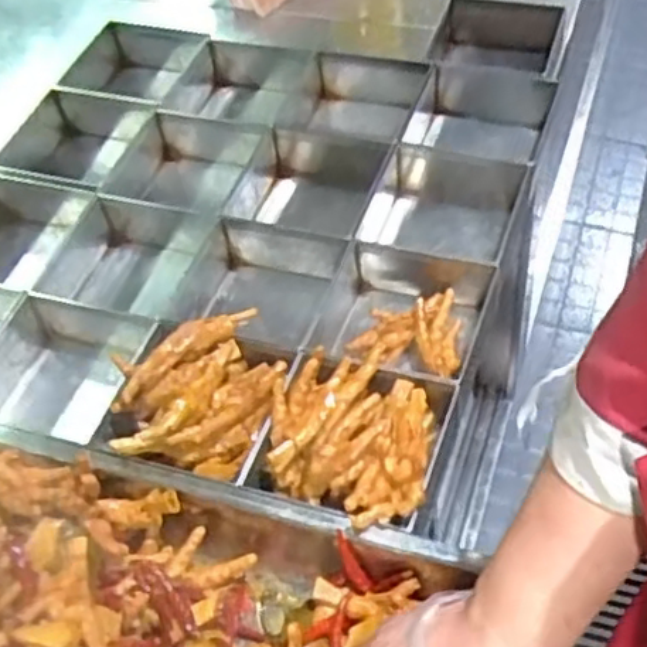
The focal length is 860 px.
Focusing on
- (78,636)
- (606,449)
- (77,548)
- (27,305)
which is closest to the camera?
(606,449)

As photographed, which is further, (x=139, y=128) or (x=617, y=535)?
(x=139, y=128)

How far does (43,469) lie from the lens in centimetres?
60.8

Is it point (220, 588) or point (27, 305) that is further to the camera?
point (27, 305)

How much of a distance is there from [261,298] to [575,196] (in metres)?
1.444

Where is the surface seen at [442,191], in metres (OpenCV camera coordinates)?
(0.113, -0.122, 0.825)

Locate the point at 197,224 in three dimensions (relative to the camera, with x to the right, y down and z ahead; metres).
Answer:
(-0.113, -0.088, 0.799)

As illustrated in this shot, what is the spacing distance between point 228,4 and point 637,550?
0.936 meters

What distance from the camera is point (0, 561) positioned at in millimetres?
559

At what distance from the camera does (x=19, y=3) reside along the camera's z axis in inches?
48.08

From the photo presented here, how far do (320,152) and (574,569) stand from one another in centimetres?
58.2

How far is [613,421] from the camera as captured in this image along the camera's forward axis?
0.362 meters

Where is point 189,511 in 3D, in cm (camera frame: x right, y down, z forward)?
(-9.6, 13.5, 61.0)

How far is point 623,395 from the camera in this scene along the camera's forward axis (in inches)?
13.97

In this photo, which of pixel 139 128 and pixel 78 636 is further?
pixel 139 128

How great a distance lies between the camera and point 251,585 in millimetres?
591

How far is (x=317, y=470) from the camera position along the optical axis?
1.884ft

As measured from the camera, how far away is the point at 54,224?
0.876 metres

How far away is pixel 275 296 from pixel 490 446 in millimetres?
712

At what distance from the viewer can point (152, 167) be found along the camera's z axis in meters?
0.928

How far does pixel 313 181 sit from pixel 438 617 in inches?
21.27

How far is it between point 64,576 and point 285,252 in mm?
353

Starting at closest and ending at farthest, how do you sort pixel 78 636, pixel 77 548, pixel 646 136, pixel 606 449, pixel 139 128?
1. pixel 606 449
2. pixel 78 636
3. pixel 77 548
4. pixel 139 128
5. pixel 646 136
